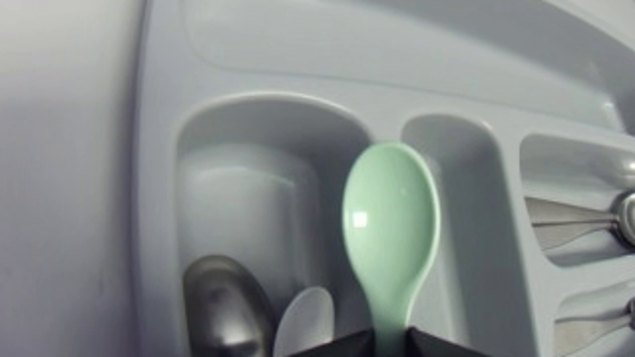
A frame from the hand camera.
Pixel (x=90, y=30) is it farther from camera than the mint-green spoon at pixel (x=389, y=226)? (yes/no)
yes
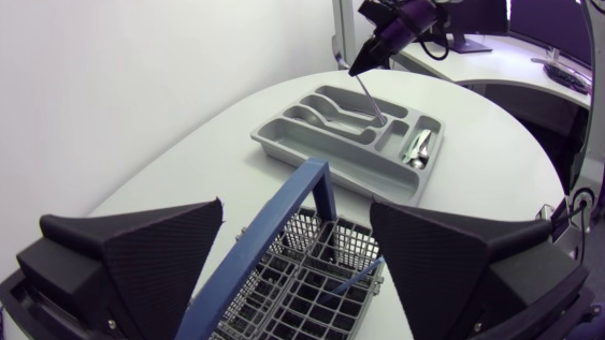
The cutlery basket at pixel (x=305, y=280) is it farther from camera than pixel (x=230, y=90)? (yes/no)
no
